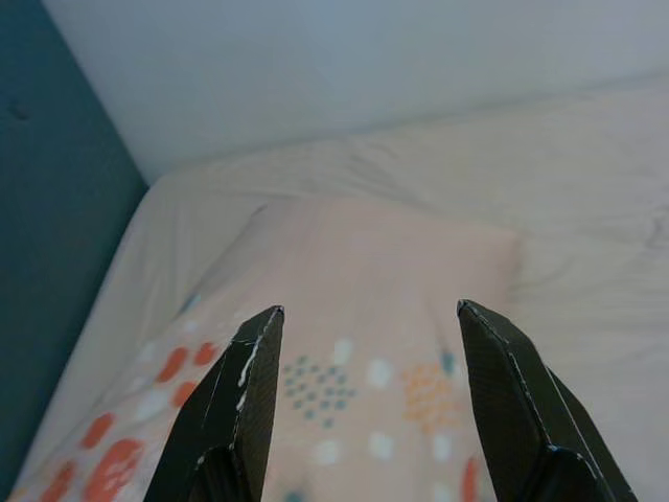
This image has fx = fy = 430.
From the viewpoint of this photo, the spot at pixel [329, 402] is 12.7 inches away.
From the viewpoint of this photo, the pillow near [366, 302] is 15.3 inches away.
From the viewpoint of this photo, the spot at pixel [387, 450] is 12.2 inches away.
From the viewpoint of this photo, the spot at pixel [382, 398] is 13.0 inches away.
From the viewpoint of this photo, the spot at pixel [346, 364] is 13.6 inches away.
